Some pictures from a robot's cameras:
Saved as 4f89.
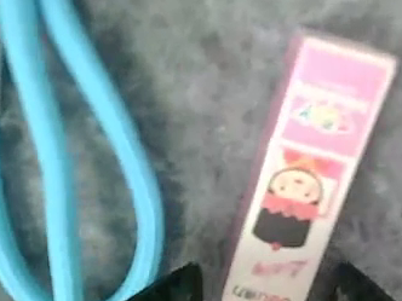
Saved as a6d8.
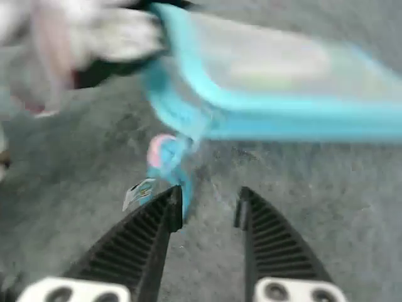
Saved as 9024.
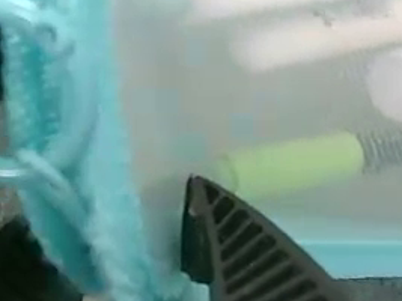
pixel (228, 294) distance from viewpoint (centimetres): 10.3
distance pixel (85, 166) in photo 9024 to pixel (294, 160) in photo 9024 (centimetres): 10.0
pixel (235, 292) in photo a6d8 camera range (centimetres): 24.8
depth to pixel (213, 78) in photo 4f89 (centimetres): 13.2
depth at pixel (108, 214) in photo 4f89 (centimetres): 14.7
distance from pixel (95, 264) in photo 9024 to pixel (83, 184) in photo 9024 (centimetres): 1.4
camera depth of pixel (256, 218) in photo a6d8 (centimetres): 11.0
